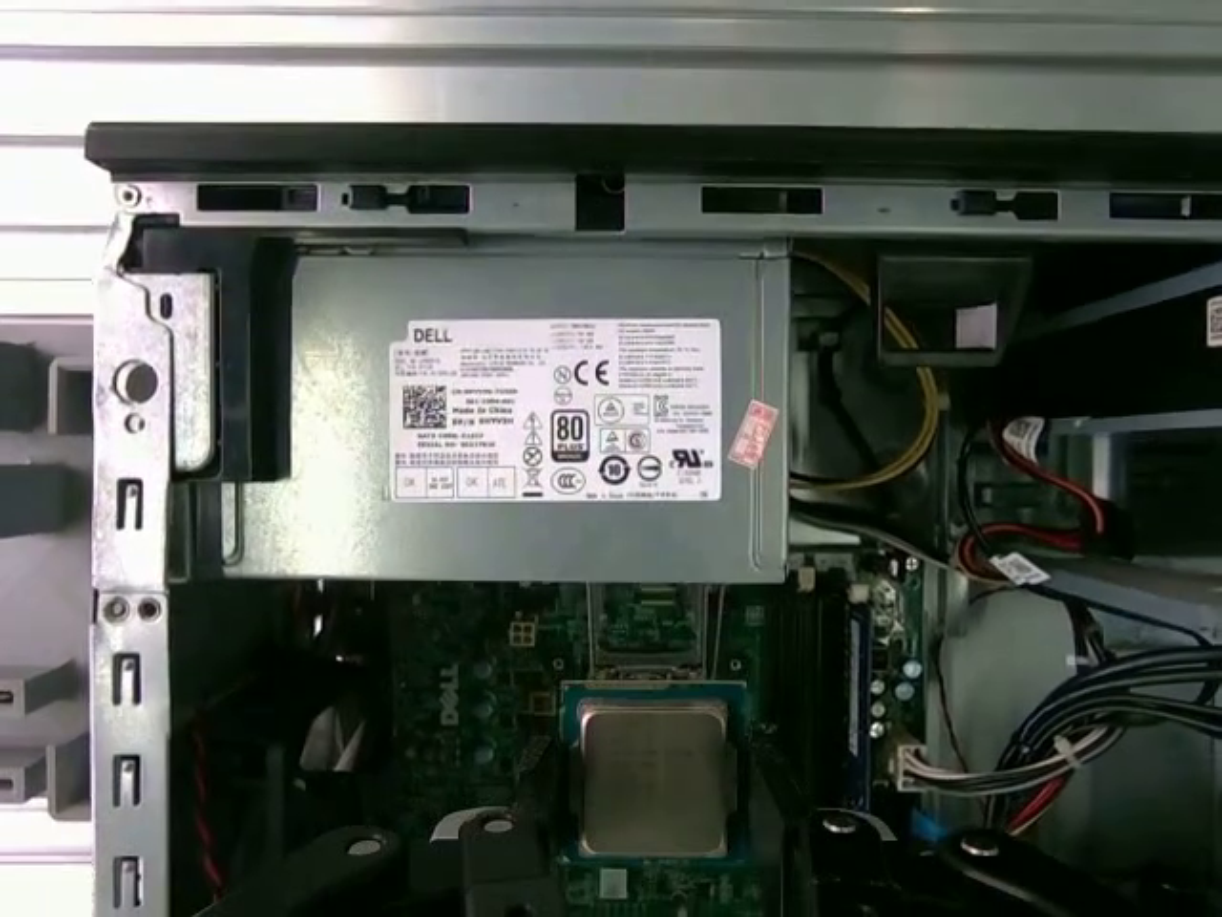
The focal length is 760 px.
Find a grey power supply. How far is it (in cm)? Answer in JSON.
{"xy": [506, 411], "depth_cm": 17.7}
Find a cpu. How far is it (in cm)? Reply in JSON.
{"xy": [652, 770], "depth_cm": 15.1}
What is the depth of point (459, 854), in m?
0.10
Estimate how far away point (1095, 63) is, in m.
0.34
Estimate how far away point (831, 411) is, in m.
0.33
